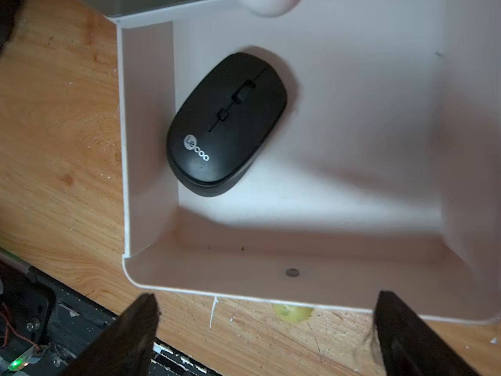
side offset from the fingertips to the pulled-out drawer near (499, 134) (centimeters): 11 right
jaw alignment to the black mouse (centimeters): 3 left, then 3 up
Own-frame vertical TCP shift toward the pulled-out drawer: up
